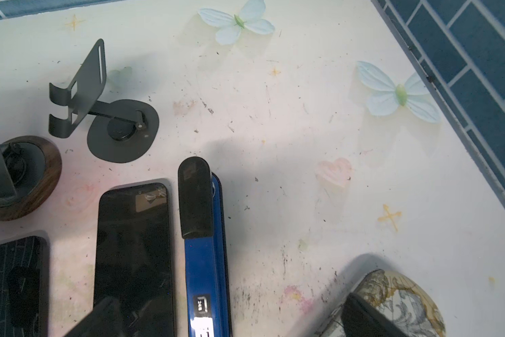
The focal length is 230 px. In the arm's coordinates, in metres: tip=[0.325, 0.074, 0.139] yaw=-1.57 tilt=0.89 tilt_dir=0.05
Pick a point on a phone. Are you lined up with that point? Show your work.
Phone: at (132, 246)
Going straight down, the gripper lands at: (233, 295)
Gap right in the image ≈ -0.096 m
Gap up in the image ≈ 0.040 m
Image right, in the arm's axes = (cos(yaw), sin(yaw)) = (cos(-1.57), sin(-1.57)) = (0.001, -1.000)
Image up, in the arm's axes = (-sin(yaw), cos(yaw)) = (1.000, 0.001)
Move = gap right * image right + gap up * image up = -0.096 * (0.001, -1.000) + 0.040 * (1.000, 0.001) = (0.040, 0.096) m
Target = tip + move = (0.325, 0.074) + (0.040, 0.096) = (0.365, 0.170) m
Distance to move = sqrt(0.040^2 + 0.096^2) = 0.104 m
Lined up (within 0.02 m)? 0.104 >= 0.02, so no
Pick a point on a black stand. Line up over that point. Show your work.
Black stand: at (124, 128)
Going straight down, the gripper lands at: (233, 295)
Gap right in the image ≈ -0.127 m
Gap up in the image ≈ 0.167 m
Image right, in the arm's axes = (cos(yaw), sin(yaw)) = (cos(-1.57), sin(-1.57)) = (0.001, -1.000)
Image up, in the arm's axes = (-sin(yaw), cos(yaw)) = (1.000, 0.001)
Move = gap right * image right + gap up * image up = -0.127 * (0.001, -1.000) + 0.167 * (1.000, 0.001) = (0.167, 0.127) m
Target = tip + move = (0.325, 0.074) + (0.167, 0.127) = (0.492, 0.201) m
Distance to move = sqrt(0.167^2 + 0.127^2) = 0.210 m
Lined up already (within 0.02 m)? 0.210 >= 0.02, so no
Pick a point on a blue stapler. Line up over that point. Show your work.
Blue stapler: at (198, 184)
Going straight down, the gripper lands at: (233, 295)
Gap right in the image ≈ -0.026 m
Gap up in the image ≈ 0.079 m
Image right, in the arm's axes = (cos(yaw), sin(yaw)) = (cos(-1.57), sin(-1.57)) = (0.001, -1.000)
Image up, in the arm's axes = (-sin(yaw), cos(yaw)) = (1.000, 0.001)
Move = gap right * image right + gap up * image up = -0.026 * (0.001, -1.000) + 0.079 * (1.000, 0.001) = (0.079, 0.026) m
Target = tip + move = (0.325, 0.074) + (0.079, 0.026) = (0.404, 0.100) m
Distance to move = sqrt(0.079^2 + 0.026^2) = 0.083 m
Lined up already (within 0.02 m)? 0.083 >= 0.02, so no
